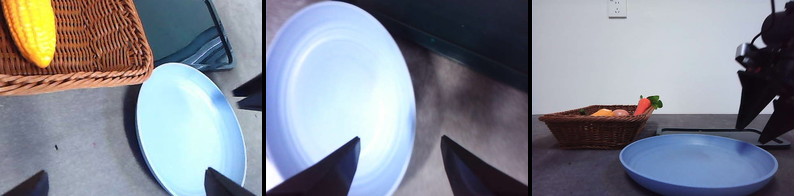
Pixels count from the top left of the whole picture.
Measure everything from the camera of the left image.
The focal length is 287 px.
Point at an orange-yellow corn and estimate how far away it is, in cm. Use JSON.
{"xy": [28, 9], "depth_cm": 26.1}
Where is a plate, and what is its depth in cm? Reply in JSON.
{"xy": [193, 127], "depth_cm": 41.8}
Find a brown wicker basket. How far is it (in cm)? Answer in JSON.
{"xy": [78, 50], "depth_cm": 33.7}
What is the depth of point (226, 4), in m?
0.635
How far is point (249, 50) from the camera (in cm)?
61.9
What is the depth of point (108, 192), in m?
0.305
